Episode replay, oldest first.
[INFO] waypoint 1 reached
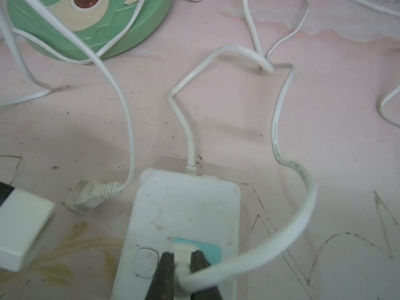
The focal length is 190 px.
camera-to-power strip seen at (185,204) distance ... 5.6 inches
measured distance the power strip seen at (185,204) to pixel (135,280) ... 2.2 inches
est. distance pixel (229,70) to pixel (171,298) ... 8.4 inches
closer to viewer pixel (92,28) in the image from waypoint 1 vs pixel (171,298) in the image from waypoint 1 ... pixel (171,298) in the image from waypoint 1
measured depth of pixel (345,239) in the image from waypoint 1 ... 6.7 inches
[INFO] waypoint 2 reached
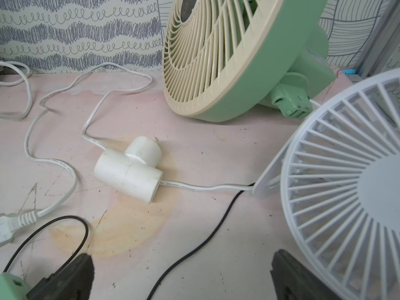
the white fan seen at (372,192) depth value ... 4.6 inches
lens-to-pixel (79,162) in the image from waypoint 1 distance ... 6.7 inches
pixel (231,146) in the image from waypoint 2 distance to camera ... 9.9 inches
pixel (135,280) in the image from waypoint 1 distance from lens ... 4.8 inches
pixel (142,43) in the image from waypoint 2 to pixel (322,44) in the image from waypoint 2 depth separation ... 4.5 inches
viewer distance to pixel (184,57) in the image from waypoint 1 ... 9.0 inches
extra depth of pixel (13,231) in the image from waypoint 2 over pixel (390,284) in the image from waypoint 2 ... 1.9 inches
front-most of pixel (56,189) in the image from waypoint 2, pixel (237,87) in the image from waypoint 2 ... pixel (237,87) in the image from waypoint 2
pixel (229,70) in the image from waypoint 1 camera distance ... 8.9 inches
